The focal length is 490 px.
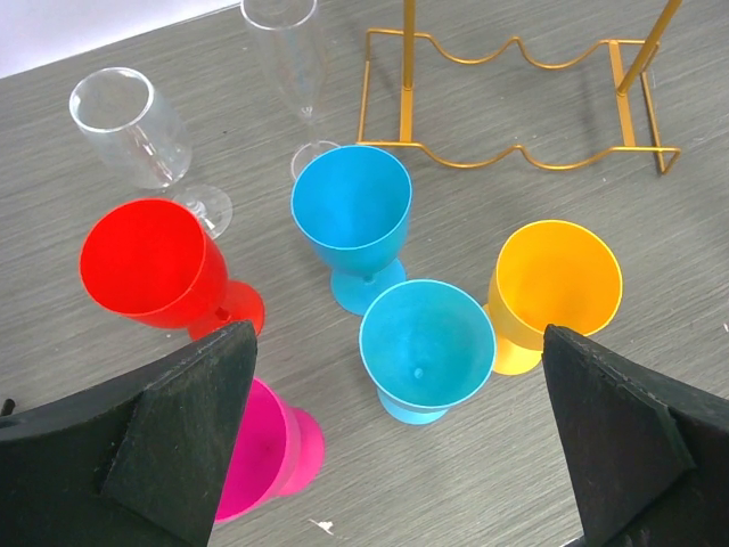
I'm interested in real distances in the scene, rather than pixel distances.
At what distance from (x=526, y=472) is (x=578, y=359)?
35.3 centimetres

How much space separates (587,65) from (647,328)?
33.2 cm

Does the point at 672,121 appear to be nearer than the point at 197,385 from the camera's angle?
No

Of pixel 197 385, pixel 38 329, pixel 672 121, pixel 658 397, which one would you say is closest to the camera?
pixel 658 397

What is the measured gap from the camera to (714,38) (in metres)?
0.588

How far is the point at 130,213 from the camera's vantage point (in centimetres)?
35.6

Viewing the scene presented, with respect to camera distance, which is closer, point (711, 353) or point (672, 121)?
point (711, 353)

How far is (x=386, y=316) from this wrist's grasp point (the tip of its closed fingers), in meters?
0.196

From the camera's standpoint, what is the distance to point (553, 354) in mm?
137

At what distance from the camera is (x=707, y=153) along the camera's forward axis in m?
0.527

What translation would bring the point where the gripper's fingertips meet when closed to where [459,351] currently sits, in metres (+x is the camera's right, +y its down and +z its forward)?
(0.060, 0.038, 0.204)

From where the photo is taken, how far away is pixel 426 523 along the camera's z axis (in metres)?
0.413

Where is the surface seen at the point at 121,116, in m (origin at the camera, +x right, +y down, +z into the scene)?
(-0.191, -0.124, 0.405)

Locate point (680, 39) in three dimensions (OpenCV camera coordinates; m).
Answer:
(0.402, -0.298, 0.589)

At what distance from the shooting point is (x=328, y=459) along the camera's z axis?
1.436 feet

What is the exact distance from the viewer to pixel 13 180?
1.852 feet

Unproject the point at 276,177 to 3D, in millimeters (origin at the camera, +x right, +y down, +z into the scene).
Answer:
(-95, -105, 547)

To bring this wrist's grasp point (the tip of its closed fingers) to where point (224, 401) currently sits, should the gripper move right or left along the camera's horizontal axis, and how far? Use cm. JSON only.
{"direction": "left", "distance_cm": 4.5}

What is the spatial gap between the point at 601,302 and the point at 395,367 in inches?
6.33

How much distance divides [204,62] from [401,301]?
445 millimetres

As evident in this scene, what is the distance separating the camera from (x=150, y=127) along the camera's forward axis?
0.376 m

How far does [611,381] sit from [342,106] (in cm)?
53.1

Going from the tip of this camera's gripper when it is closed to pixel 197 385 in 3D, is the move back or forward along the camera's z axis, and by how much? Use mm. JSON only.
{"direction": "back", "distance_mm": 36}

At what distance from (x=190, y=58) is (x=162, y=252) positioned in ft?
1.086

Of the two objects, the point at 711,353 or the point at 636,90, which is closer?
the point at 711,353

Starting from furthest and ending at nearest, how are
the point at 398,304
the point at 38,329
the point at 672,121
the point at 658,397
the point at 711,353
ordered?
the point at 672,121 > the point at 38,329 > the point at 711,353 > the point at 398,304 > the point at 658,397

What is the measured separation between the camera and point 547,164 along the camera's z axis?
0.533m
